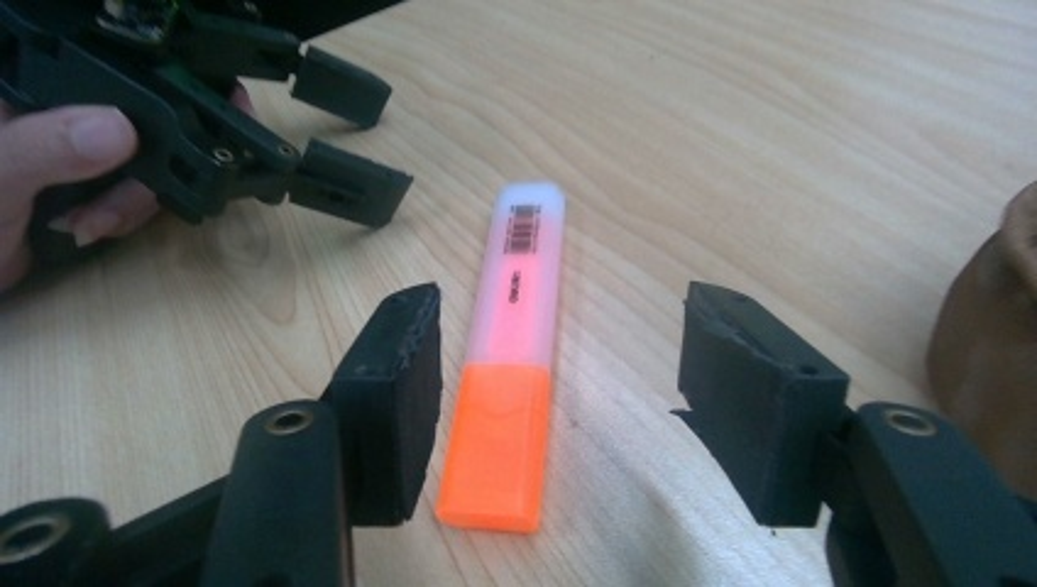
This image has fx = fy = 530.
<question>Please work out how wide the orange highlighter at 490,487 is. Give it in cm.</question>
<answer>2</answer>
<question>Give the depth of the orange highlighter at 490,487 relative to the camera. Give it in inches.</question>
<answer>5</answer>
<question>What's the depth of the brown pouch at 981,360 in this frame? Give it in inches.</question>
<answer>5</answer>
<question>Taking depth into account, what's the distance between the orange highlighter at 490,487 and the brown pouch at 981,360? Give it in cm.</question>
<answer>12</answer>
